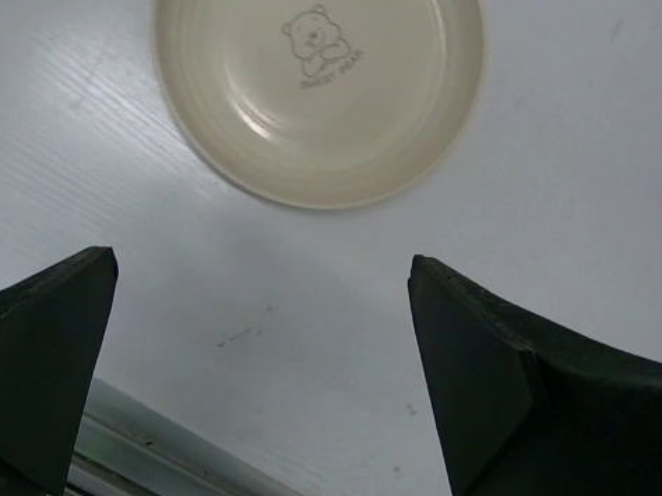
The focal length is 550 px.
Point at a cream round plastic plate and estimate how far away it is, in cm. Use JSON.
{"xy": [319, 24], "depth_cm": 33.6}
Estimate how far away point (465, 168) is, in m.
0.358
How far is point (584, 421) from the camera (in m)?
0.063
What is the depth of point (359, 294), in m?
0.348
